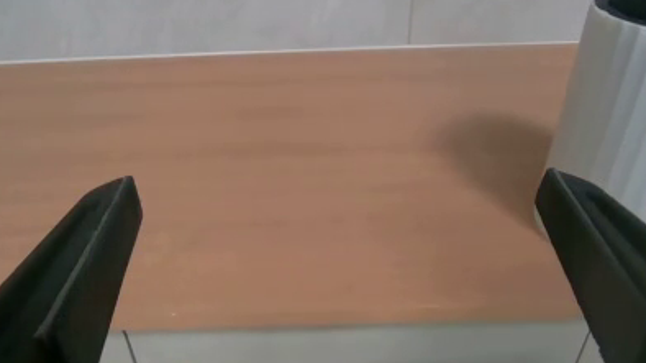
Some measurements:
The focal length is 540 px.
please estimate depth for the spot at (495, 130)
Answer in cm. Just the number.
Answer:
68.4
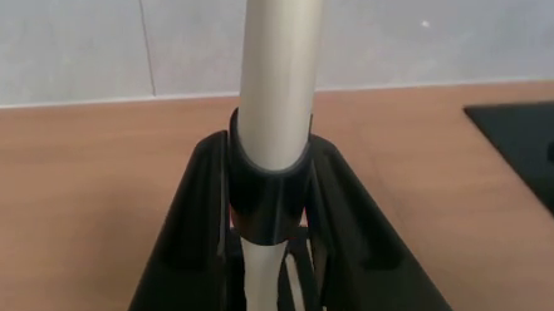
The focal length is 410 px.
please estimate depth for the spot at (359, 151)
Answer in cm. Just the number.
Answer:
64.2
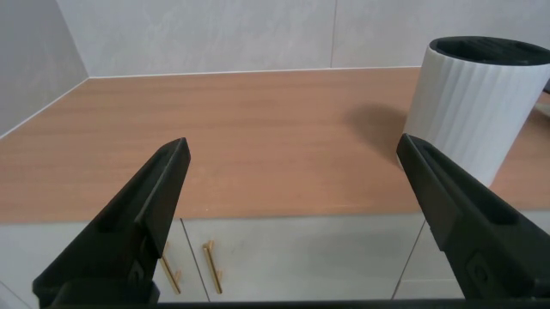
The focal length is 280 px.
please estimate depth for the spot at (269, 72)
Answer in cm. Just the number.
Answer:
90.3
